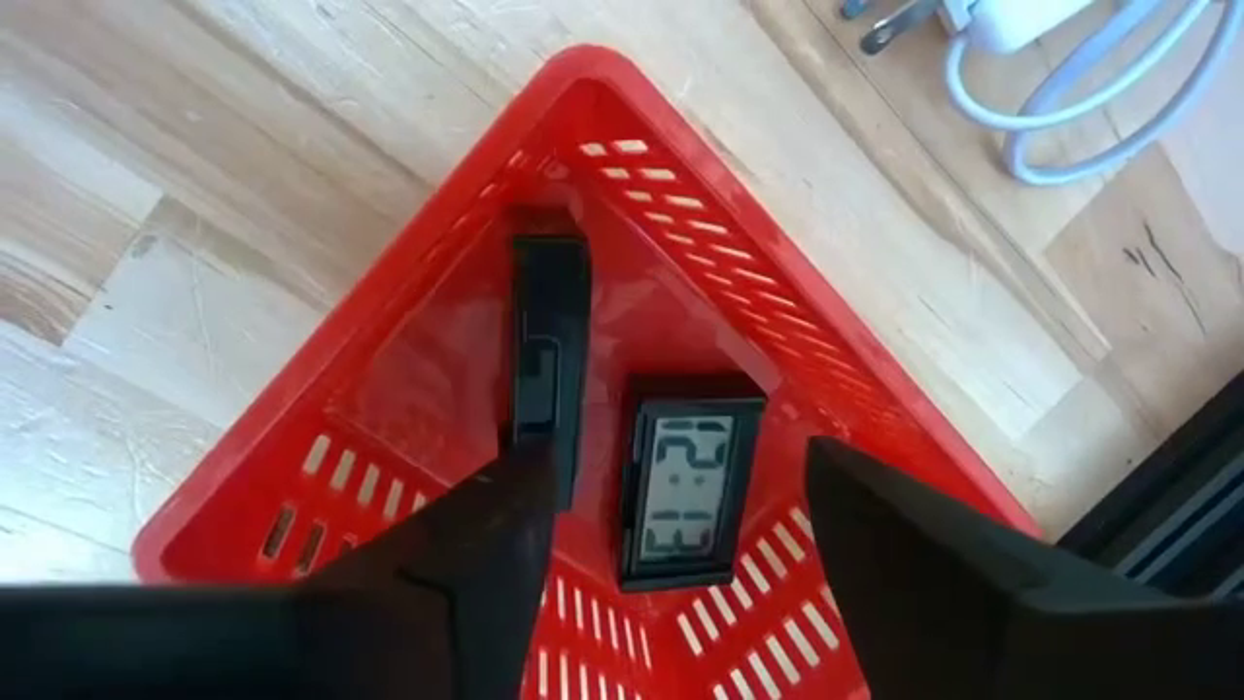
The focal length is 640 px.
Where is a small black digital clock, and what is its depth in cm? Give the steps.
Position in the image: (685, 489)
Opposite edges: (624, 480), (743, 503)
Size in pixels = √((743 − 624)² + (503 − 480)²) = 121 px
True size ≈ 3.4 cm
Distance = focal length × true size / size in pixels = 640 × 3.4 / 121 = 18.0 cm
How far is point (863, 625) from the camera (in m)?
0.085
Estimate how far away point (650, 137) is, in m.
0.098
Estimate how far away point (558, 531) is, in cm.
18.4
